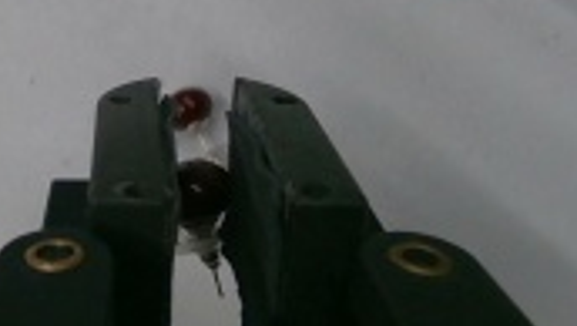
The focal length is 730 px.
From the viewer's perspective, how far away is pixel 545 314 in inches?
6.17

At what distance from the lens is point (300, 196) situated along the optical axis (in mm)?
75

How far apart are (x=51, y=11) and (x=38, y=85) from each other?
0.02 m

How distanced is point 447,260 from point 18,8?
13.1cm

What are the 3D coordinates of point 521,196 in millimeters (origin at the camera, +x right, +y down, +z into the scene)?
(45, 6, 161)

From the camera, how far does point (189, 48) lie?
166 millimetres

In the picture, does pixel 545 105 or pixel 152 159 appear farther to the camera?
pixel 545 105

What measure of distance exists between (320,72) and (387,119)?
0.057 feet

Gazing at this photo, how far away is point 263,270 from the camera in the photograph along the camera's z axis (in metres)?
0.08

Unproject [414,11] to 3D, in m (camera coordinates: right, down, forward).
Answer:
(0.027, -0.034, 0.168)

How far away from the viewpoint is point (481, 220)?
0.524 feet

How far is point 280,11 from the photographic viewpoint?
0.17 meters

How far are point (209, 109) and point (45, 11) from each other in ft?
0.16

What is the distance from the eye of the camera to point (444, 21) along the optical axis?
6.61 inches

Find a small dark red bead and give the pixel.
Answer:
[202,186]

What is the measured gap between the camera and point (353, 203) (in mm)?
76
